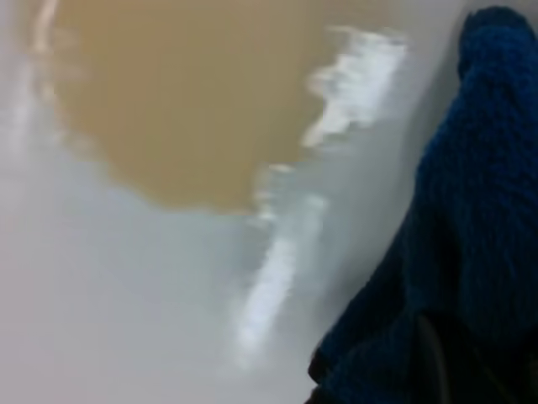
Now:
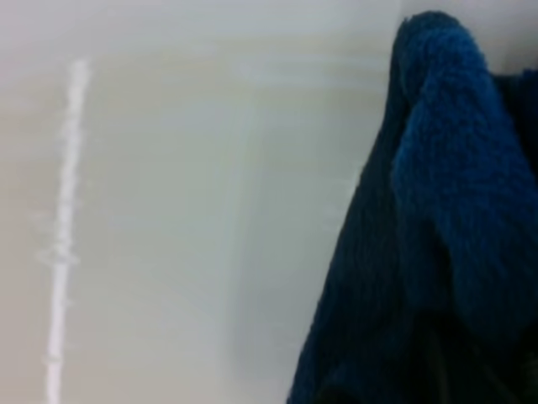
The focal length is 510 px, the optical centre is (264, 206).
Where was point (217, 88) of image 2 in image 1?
out of view
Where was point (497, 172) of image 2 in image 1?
moved
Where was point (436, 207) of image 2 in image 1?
moved
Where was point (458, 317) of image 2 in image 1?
on the gripper
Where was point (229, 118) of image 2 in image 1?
out of view
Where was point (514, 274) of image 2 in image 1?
moved
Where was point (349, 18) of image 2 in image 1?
out of view
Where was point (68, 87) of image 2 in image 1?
out of view
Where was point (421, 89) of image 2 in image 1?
moved
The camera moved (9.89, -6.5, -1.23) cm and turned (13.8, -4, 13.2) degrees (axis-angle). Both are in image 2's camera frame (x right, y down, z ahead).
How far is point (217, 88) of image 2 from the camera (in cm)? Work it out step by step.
Same point in image 1: out of view, so can't triangulate
Depth by eye ≈ 13.0 cm
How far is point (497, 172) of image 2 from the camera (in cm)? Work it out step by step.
Same point in image 1: it moved, so can't triangulate
Depth by eye ≈ 10.8 cm
